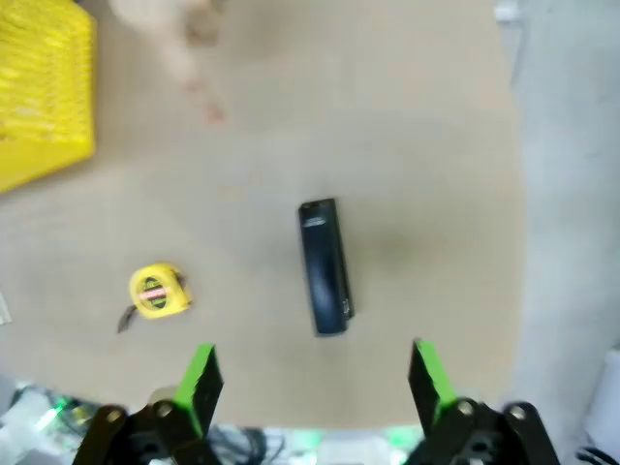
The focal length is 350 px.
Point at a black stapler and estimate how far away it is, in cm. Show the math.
Position in the image: (325, 266)
Edges: (314, 200), (336, 334)
Size in the image = √((336 - 314)² + (334 - 200)²) = 136 px
Real size ≈ 11.6 cm
Distance = focal length · real size / size in the image = 350 · 11.6 / 136 = 29.9 cm
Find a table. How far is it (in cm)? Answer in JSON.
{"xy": [426, 145], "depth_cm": 30.1}
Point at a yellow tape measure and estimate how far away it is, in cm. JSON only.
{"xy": [156, 294], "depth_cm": 35.3}
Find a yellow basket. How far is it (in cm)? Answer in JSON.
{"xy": [44, 87], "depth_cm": 24.3}
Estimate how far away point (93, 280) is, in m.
0.391
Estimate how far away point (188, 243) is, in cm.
35.7
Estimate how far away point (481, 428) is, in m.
0.084
